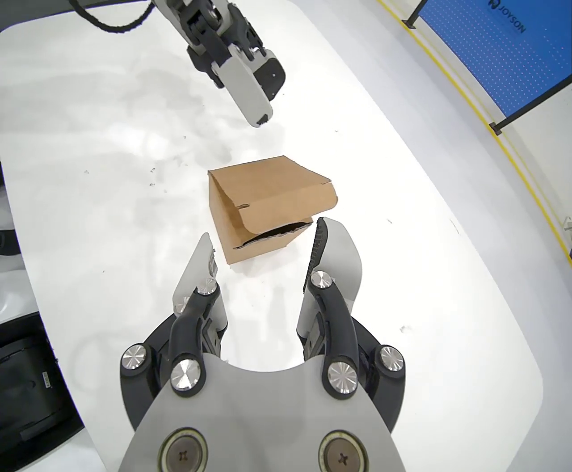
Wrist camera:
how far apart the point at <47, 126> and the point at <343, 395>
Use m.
0.405
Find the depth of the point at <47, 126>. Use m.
0.257
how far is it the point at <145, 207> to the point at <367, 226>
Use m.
0.304
